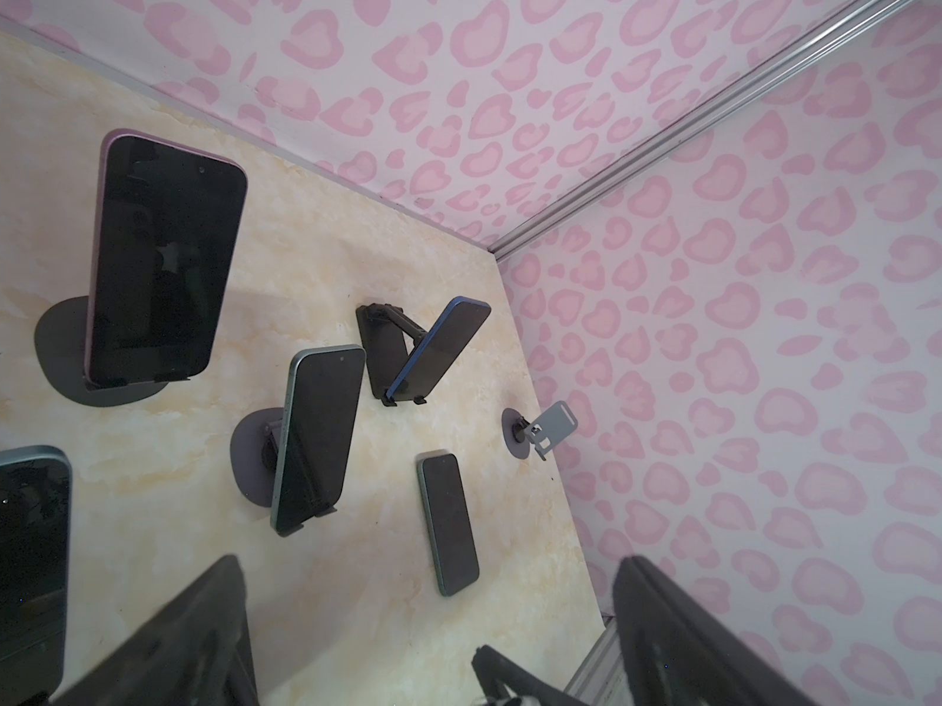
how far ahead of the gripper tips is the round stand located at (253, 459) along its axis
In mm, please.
211

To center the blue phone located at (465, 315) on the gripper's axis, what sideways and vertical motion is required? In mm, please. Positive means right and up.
(44, -67)

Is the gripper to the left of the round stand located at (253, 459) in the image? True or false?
false

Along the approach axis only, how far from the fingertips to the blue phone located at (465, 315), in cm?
33.2

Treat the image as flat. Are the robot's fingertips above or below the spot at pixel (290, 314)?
below

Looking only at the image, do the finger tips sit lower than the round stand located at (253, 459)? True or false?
true

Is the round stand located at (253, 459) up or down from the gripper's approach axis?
down

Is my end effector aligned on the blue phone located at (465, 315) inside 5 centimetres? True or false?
false

